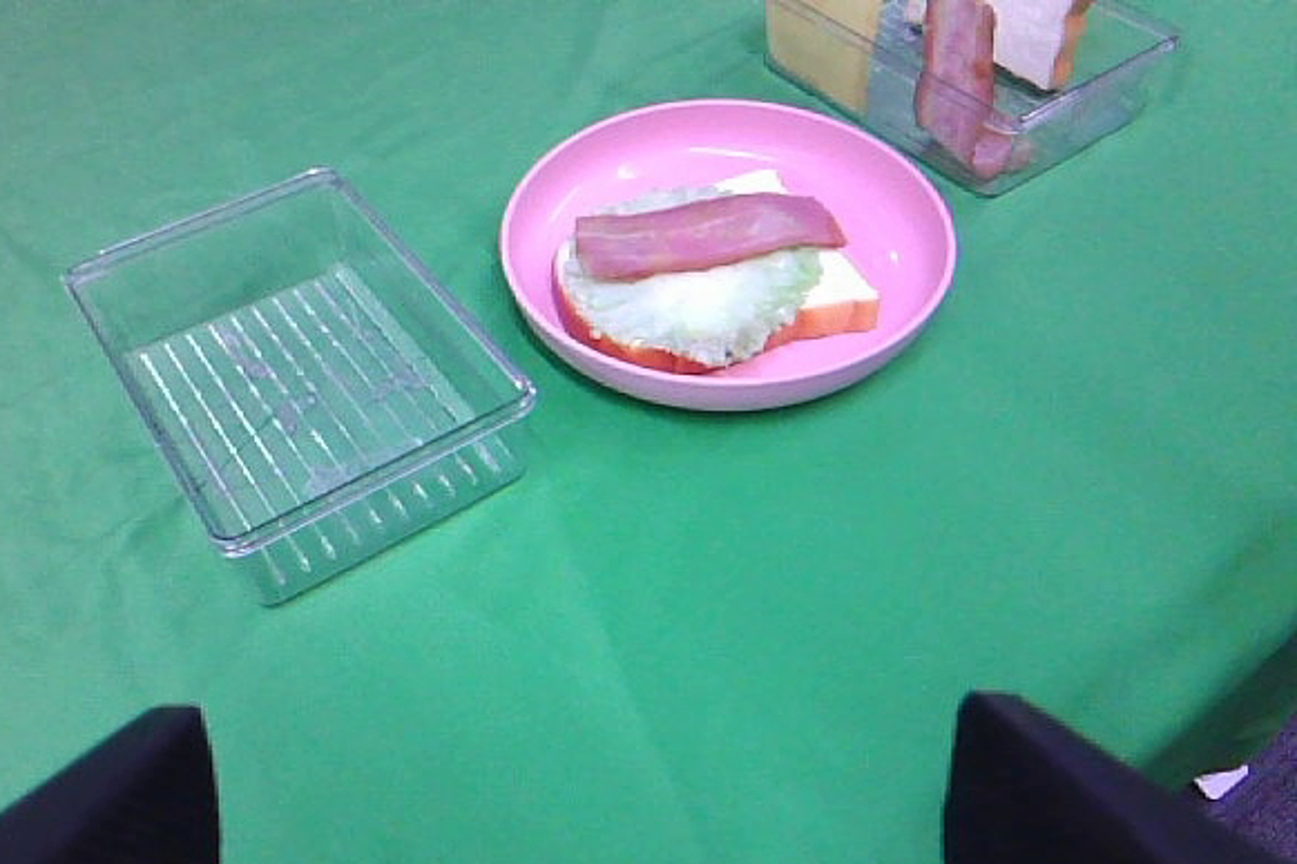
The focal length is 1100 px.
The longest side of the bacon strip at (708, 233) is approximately 0.12 meters.
